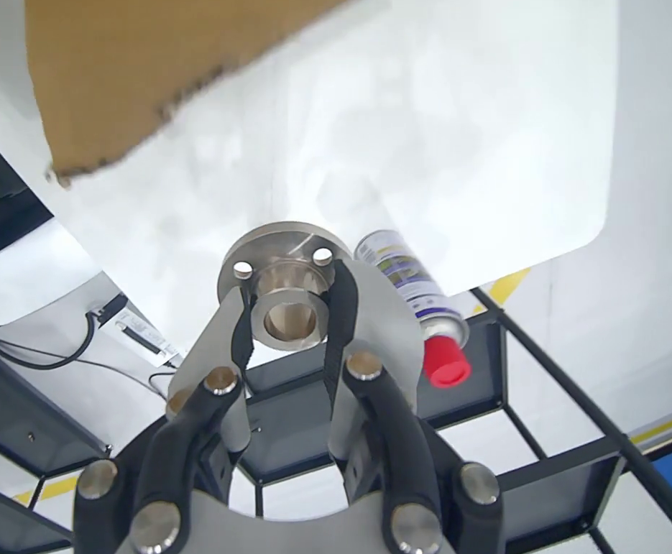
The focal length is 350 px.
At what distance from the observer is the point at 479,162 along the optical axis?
0.385m

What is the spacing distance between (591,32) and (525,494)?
616 mm

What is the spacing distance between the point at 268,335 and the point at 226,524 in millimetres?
76

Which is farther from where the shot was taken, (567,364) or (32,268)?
(567,364)

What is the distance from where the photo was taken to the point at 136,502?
5.8 cm

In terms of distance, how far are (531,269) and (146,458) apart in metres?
1.491

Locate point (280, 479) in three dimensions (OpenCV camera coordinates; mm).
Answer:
(-172, 612, 989)

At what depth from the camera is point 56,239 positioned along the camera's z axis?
1.893ft

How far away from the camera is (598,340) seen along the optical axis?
1651 mm

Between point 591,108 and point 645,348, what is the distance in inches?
77.37

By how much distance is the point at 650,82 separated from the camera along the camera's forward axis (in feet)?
3.417

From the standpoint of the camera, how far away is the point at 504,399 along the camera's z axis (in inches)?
37.34

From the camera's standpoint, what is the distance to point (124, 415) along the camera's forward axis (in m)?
1.283

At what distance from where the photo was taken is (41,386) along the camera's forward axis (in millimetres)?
1122

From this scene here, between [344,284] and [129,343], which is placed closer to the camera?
[344,284]

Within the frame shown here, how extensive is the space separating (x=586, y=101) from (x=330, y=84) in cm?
26.7

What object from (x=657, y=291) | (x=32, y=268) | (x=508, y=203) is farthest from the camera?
(x=657, y=291)

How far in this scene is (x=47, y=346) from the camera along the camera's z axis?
104.6cm

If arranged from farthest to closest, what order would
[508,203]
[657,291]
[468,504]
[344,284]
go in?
[657,291] → [508,203] → [344,284] → [468,504]

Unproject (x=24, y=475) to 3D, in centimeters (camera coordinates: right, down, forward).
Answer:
(-144.8, 92.2, 133.9)

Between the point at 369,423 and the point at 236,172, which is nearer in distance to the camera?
the point at 369,423

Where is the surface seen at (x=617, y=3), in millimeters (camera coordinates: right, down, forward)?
(260, -253, 317)

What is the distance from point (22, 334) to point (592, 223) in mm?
1502
